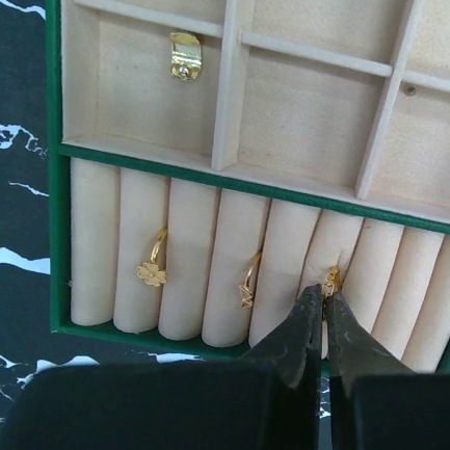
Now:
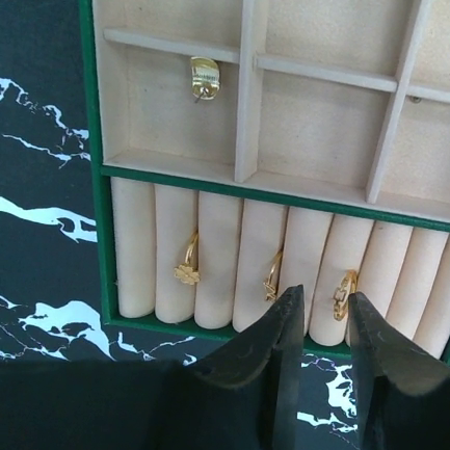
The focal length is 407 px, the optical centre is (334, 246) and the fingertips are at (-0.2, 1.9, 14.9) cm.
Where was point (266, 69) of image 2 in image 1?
[252, 45]
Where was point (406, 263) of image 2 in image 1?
[397, 267]
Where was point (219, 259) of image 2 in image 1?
[190, 258]
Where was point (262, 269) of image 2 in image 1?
[238, 271]
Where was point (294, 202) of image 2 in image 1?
[277, 194]
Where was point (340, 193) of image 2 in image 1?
[327, 188]
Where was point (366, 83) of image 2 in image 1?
[359, 66]
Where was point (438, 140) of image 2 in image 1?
[432, 137]
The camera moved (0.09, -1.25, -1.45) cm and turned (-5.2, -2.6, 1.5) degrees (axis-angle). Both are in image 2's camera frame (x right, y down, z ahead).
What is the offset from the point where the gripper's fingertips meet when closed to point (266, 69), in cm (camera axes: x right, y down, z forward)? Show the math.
Match in image 1: (252, 45)
Lens distortion: small
Corrected for the turn = (252, 45) rotated by (5.2, 2.6, -1.5) degrees = (261, 1)
Shift in y = 1 - 69 = -68 px
Pixels from centre = 1 - 246 = -245 px
Depth = (focal length * move down - pixels from centre * move ahead) / shift = (407 * (-1.25) - (-245) * (-1.45)) / (-68) = (-508.75 - 355.25) / (-68) = -864 / (-68) = 12.7 cm
Right of the camera = (x - centre x) * depth / focal length = (266 - 334) * 12.7 / 407 = -2.1 cm
Down from the camera = (y - centre y) * depth / focal length = (69 - 246) * 12.7 / 407 = -5.5 cm
Offset = (right, down, depth) - fingertips = (-2.1, -5.5, 12.7) - (-0.2, 1.9, 14.9) = (-1.9, -7.4, -2.2) cm
Is that point where the fingertips would close? no
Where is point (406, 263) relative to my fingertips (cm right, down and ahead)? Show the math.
Match in image 1: (397, 267)
Lens distortion: small
Corrected for the turn = (397, 267) rotated by (5.2, 2.6, -1.5) degrees = (416, 228)
Shift in y = 228 - 263 = -35 px
Pixels from centre = 228 - 246 = -18 px
Depth = (focal length * move down - pixels from centre * move ahead) / shift = (407 * (-1.25) - (-18) * (-1.45)) / (-35) = (-508.75 - 26.1) / (-35) = -534.85 / (-35) = 15.3 cm
Right of the camera = (x - centre x) * depth / focal length = (406 - 334) * 15.3 / 407 = 2.7 cm
Down from the camera = (y - centre y) * depth / focal length = (263 - 246) * 15.3 / 407 = 0.6 cm
Offset = (right, down, depth) - fingertips = (2.7, 0.6, 15.3) - (-0.2, 1.9, 14.9) = (2.9, -1.3, 0.4) cm
Is that point where the fingertips would close? maybe
